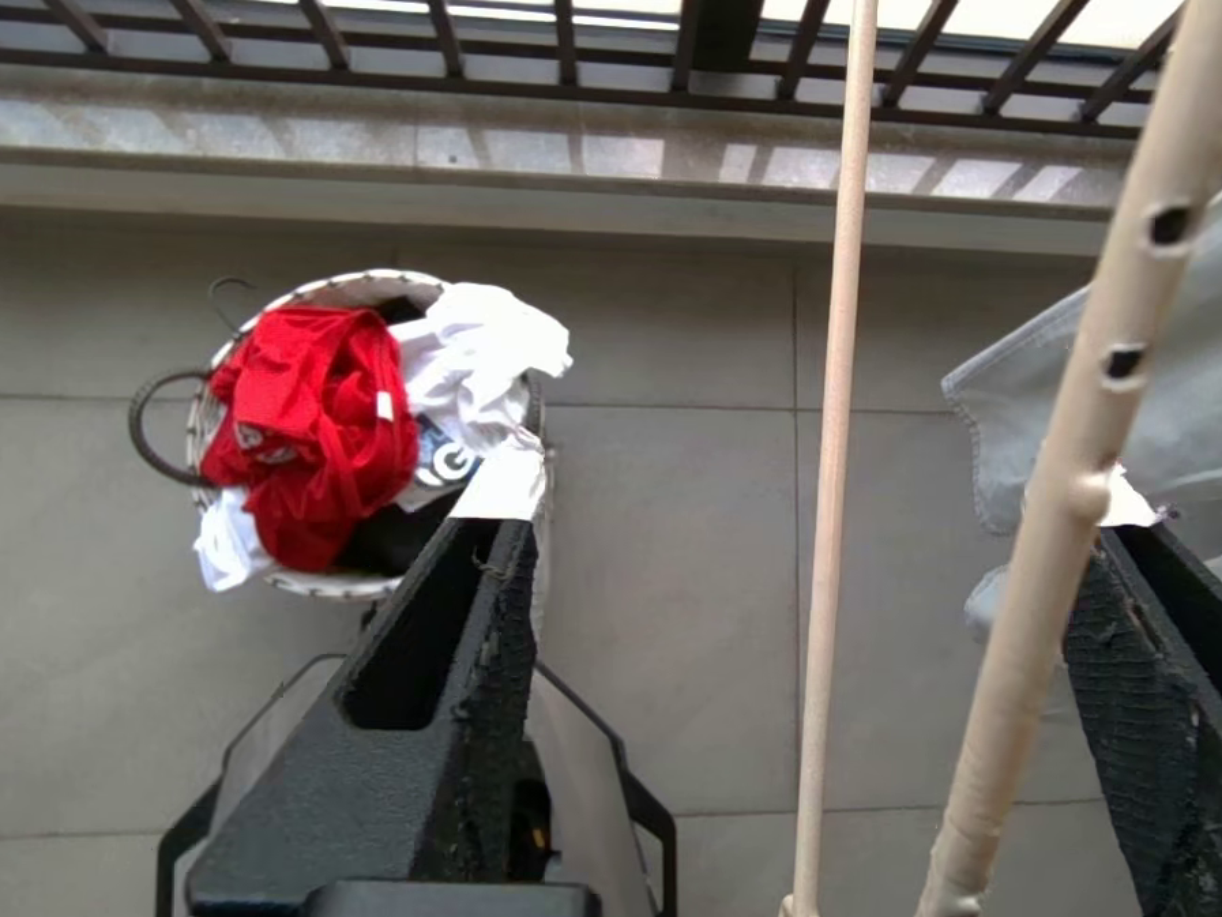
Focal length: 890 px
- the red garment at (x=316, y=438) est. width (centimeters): 21.2
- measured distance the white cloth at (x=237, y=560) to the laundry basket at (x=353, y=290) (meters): 0.307
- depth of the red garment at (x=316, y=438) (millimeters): 848
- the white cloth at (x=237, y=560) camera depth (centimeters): 91.6
